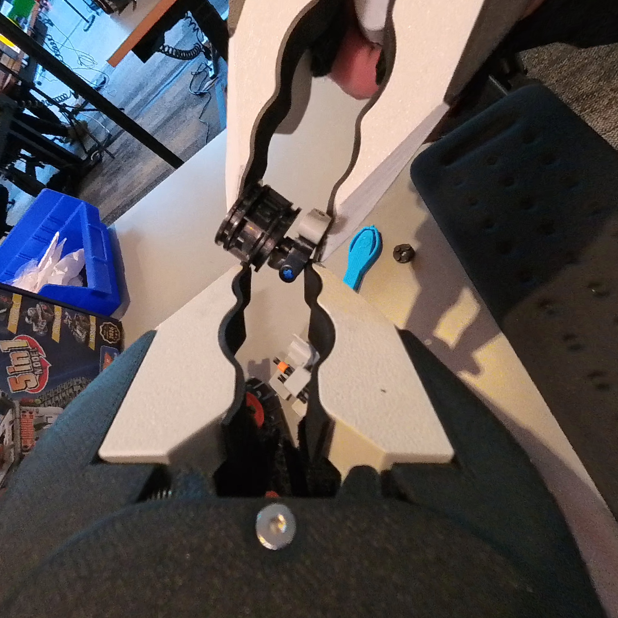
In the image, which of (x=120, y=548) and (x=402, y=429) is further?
(x=402, y=429)

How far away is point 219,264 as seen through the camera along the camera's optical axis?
0.375 meters

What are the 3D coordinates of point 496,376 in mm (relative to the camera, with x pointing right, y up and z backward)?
(116, -42, -222)

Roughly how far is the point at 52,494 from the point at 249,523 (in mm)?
35

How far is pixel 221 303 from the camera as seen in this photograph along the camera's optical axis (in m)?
0.102

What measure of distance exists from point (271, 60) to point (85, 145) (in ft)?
11.713

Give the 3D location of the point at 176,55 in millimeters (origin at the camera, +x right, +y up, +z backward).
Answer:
(-700, 1330, -1613)

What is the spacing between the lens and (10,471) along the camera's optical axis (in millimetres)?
267

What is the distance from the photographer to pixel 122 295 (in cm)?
45.8

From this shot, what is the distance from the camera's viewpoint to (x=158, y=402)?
0.070 m

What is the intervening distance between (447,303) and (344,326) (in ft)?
0.575

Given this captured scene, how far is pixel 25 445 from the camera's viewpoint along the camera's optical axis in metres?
0.284

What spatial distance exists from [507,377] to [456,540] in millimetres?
196

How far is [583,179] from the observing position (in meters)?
0.212

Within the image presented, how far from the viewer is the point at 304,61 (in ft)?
0.427

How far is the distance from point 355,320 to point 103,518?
73mm

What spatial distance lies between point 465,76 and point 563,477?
20.6 centimetres

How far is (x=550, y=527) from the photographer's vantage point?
0.189 ft

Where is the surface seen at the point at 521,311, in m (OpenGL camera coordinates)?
(0.125, -0.001, -0.210)
